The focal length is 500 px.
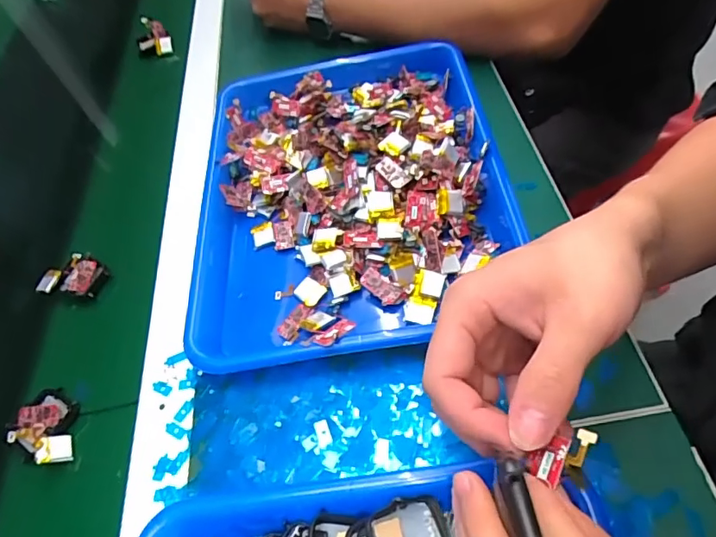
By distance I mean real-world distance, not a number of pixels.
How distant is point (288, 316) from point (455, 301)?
6.91 inches

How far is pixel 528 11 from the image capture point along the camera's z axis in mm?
468

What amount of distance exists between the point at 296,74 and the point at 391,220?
0.761ft

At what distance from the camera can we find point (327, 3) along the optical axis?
552 millimetres

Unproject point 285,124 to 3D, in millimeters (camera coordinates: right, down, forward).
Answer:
(-70, -138, 483)

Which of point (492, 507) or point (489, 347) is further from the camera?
point (489, 347)

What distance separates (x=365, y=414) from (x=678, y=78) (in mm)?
664

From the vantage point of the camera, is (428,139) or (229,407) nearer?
(229,407)

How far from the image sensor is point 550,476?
192 millimetres

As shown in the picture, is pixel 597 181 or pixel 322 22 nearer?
pixel 322 22

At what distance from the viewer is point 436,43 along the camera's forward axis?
0.504 metres

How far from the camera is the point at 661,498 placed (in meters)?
0.273

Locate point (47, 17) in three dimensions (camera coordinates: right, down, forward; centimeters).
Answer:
(-62.3, -50.2, 101.0)

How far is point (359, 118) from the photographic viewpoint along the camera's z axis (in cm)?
43.9

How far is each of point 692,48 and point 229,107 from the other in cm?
60.5

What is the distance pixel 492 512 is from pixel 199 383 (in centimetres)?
24.3

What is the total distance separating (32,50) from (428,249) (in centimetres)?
107.4

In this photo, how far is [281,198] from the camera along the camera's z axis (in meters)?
0.432

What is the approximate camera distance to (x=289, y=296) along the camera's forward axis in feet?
1.263

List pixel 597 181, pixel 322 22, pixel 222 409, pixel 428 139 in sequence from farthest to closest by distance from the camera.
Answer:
pixel 597 181
pixel 322 22
pixel 428 139
pixel 222 409

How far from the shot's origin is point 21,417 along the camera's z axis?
0.356 m

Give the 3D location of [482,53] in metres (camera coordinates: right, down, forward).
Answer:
(0.128, -0.220, 0.516)

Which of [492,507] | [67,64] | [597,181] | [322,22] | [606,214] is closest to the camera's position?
[492,507]
